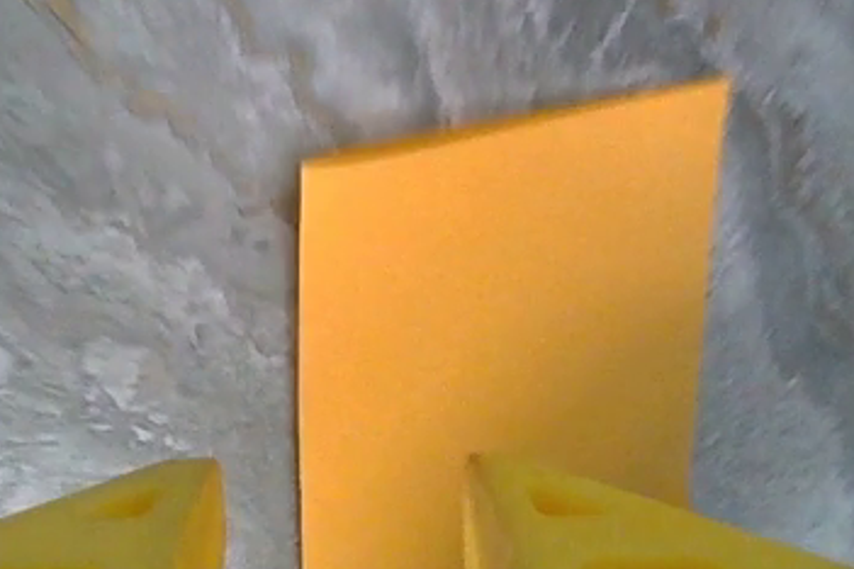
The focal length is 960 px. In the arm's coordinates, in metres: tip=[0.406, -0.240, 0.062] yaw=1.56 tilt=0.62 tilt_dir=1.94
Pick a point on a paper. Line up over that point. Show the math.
Paper: pixel (504, 275)
Spot straight below the gripper: (154, 346)
Offset right in the picture ≈ 0.062 m
Offset up in the picture ≈ -0.002 m
Picture right, in the arm's axes = (cos(yaw), sin(yaw)) = (cos(1.56), sin(1.56)) = (0.011, 1.000)
Picture up, in the arm's axes = (-sin(yaw), cos(yaw)) = (-1.000, 0.011)
Move = offset right × picture right + offset up × picture up = 0.062 × (0.011, 1.000) + (-0.002) × (-1.000, 0.011) = (0.003, 0.062) m
New position = tip + move = (0.406, -0.240) + (0.003, 0.062) = (0.409, -0.178) m
Distance to move = √(0.003² + 0.062²) = 0.062 m
Lined up already (within 0.02 m)? 0.062 ≥ 0.02, so no
